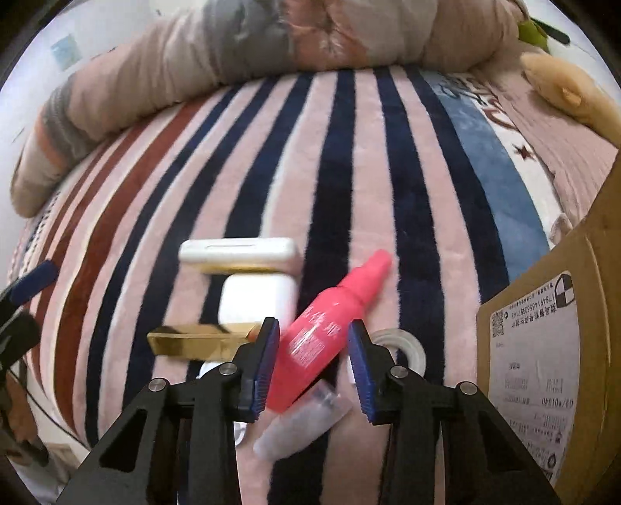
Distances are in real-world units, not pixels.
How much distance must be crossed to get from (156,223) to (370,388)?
0.245 m

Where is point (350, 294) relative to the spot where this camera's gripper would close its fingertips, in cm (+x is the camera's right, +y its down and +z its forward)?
(2.1, -2.0, 0.3)

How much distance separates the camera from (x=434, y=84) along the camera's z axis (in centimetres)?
28.4

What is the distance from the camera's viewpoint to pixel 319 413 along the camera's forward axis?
111mm

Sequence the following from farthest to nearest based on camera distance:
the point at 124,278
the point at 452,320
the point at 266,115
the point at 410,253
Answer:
1. the point at 266,115
2. the point at 124,278
3. the point at 410,253
4. the point at 452,320

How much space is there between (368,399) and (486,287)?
5.06 inches

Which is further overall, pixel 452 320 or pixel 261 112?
pixel 261 112

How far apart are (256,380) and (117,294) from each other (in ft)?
0.670

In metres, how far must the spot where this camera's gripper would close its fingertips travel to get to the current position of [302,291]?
0.037

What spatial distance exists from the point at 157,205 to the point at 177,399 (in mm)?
237

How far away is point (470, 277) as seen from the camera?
0.143 meters

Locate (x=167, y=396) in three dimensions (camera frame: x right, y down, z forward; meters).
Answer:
(-0.048, 0.044, 0.061)

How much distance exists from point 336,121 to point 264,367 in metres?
0.269

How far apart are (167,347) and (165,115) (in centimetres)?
48.6

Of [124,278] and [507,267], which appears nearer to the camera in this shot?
[507,267]

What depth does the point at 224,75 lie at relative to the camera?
327mm

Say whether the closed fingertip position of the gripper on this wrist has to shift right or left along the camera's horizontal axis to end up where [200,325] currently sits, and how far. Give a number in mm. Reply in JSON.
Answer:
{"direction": "left", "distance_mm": 75}

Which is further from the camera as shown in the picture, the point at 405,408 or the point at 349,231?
the point at 349,231

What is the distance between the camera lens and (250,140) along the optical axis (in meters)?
0.253

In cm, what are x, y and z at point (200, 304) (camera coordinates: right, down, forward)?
(-8.3, 3.0, 16.5)

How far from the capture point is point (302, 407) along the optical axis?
0.367ft

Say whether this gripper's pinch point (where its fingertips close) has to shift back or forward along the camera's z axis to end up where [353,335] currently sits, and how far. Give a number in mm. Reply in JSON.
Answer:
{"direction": "back", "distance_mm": 20}

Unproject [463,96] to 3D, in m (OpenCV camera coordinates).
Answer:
(0.253, -0.278, 0.259)

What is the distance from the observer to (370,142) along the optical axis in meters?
0.220

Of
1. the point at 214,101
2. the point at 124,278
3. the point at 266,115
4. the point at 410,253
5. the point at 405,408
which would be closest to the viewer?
the point at 405,408

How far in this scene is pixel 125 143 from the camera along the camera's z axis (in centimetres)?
34.8

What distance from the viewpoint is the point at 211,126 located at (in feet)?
0.963
